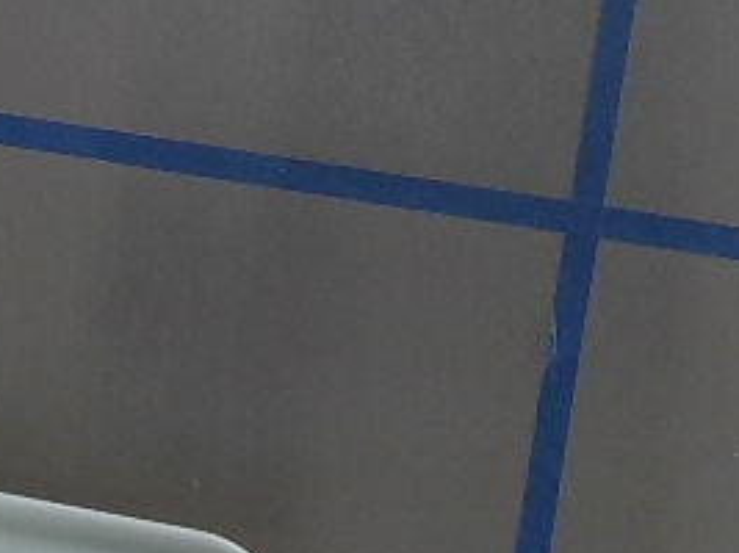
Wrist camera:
please estimate depth for the point at (541,418)
38.4 cm

What's the depth of the point at (455,358) in this frame?
38.6 cm

Camera distance of the point at (98,120)?
39.4 cm

Estimate the camera's range to the point at (62,84).
39.6 cm

Distance of the point at (455,358) relative to the point at (62,84)?
14.9 cm

i need the depth for the point at (388,92)
39.9 cm

